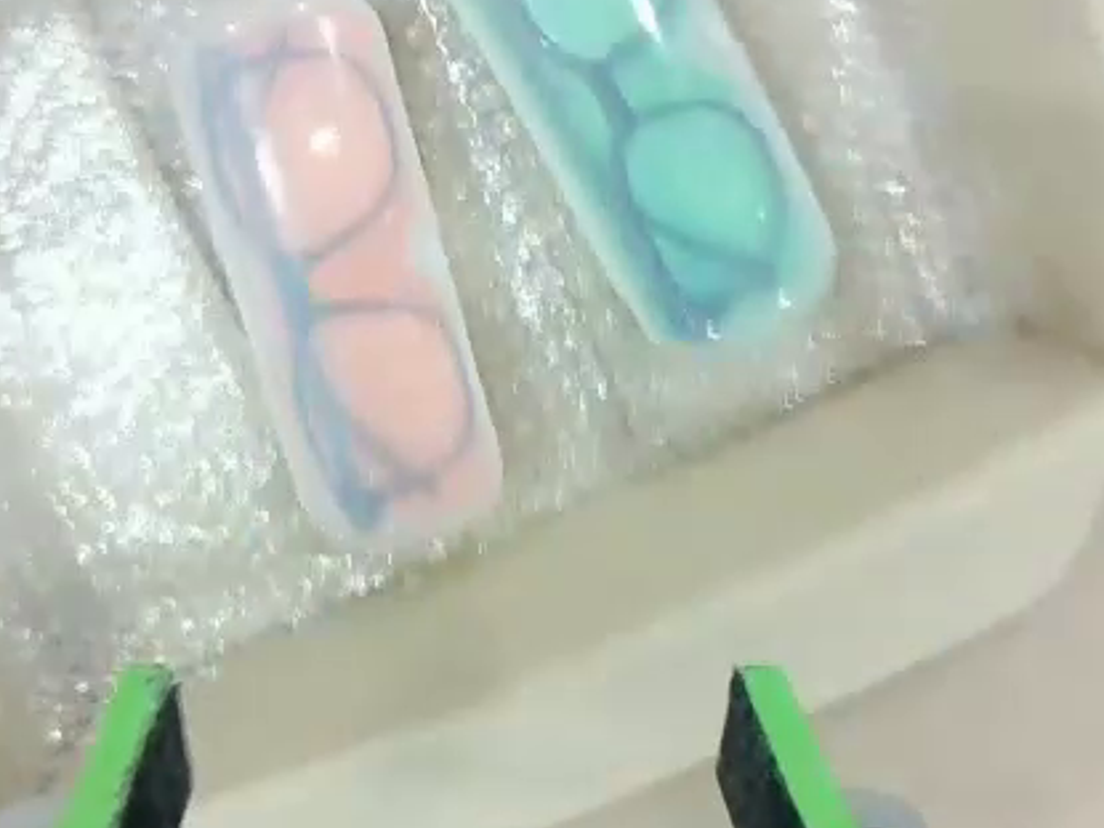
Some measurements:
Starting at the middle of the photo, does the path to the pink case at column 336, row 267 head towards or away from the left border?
Towards.
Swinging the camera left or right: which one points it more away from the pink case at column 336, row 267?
Right.
